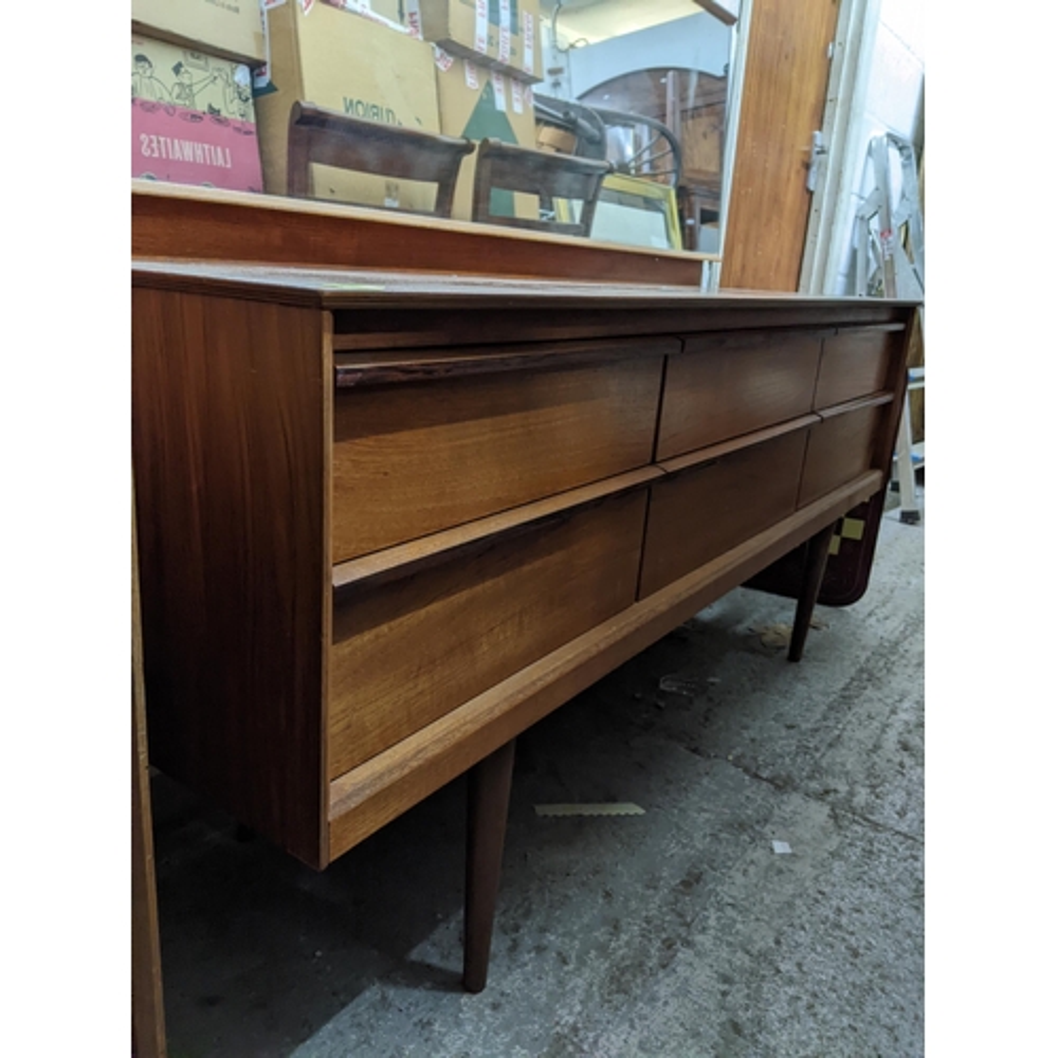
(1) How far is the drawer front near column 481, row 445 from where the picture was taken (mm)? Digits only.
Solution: 1104
